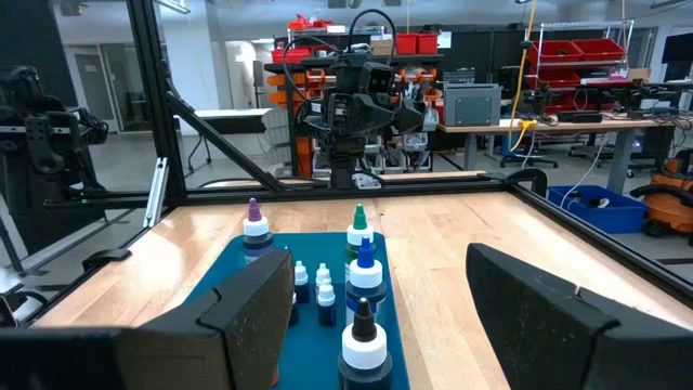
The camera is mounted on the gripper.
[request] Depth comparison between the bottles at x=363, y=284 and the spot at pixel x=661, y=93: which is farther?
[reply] The spot at pixel x=661, y=93
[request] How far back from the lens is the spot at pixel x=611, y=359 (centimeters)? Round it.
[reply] 6 cm
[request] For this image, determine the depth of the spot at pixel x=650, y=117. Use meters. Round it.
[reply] 2.46 m
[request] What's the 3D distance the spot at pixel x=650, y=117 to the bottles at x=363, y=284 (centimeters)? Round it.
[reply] 311 cm
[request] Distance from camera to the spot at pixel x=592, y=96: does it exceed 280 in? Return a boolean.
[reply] False
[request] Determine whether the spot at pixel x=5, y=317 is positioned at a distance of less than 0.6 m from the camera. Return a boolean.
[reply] True
